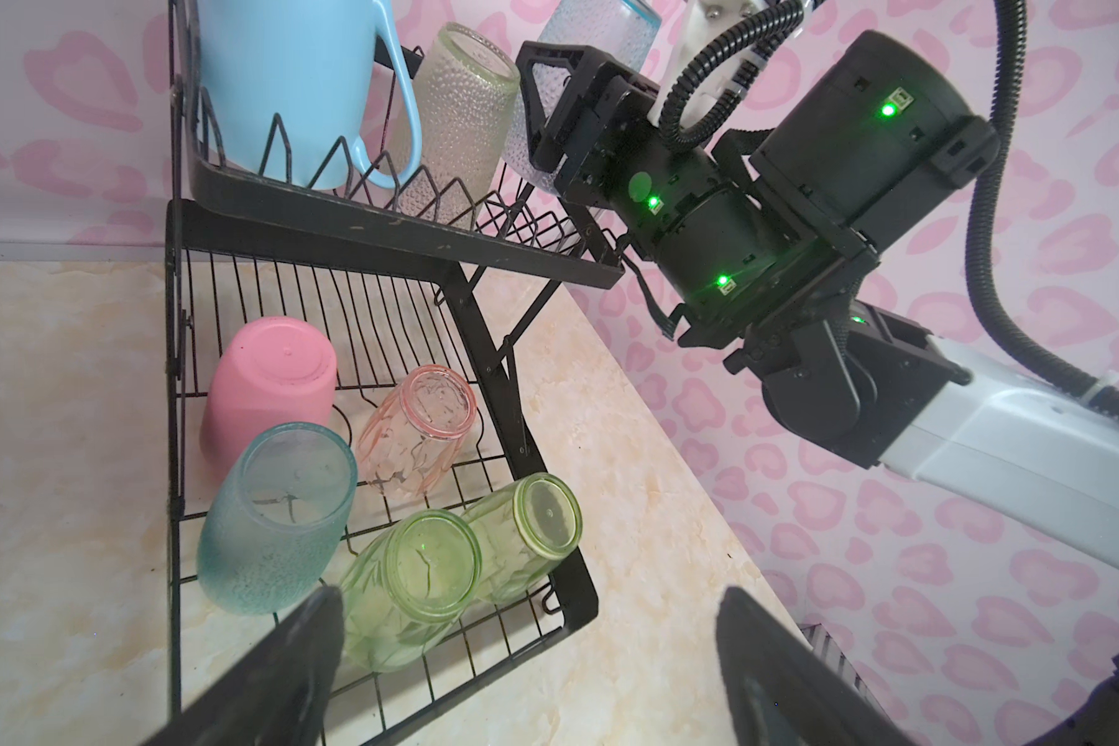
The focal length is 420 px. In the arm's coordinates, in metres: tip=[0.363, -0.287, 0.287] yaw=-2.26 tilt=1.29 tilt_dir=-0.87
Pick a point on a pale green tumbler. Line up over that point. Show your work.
Pale green tumbler: at (462, 115)
Going straight down, the gripper lands at: (287, 744)
Gap right in the image ≈ -0.042 m (measured parallel to the ground, though from here the point appears right of the landing spot)
Gap up in the image ≈ 0.253 m
Image right, in the arm's axes = (cos(yaw), sin(yaw)) = (cos(-2.26), sin(-2.26)) = (-0.636, -0.772)
Image up, in the arm's axes = (-sin(yaw), cos(yaw)) = (0.772, -0.636)
Move = gap right × image right + gap up × image up = -0.042 × (-0.636, -0.772) + 0.253 × (0.772, -0.636) = (0.222, -0.128) m
Goal = tip + move = (0.363, -0.287) + (0.222, -0.128) = (0.585, -0.415) m
Distance to move = √(0.222² + (-0.128)²) = 0.256 m
Lined up before moving (within 0.02 m)? 0.256 ≥ 0.02, so no
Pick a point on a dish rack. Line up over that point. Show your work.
Dish rack: at (493, 362)
Going straight down, the gripper lands at: (287, 744)
Gap right in the image ≈ 0.092 m
Gap up in the image ≈ 0.302 m
Image right, in the arm's axes = (cos(yaw), sin(yaw)) = (cos(-2.26), sin(-2.26)) = (-0.636, -0.772)
Image up, in the arm's axes = (-sin(yaw), cos(yaw)) = (0.772, -0.636)
Move = gap right × image right + gap up × image up = 0.092 × (-0.636, -0.772) + 0.302 × (0.772, -0.636) = (0.175, -0.263) m
Goal = tip + move = (0.363, -0.287) + (0.175, -0.263) = (0.538, -0.550) m
Distance to move = √(0.175² + (-0.263)²) = 0.316 m
Lined up before moving (within 0.02 m)? 0.316 ≥ 0.02, so no
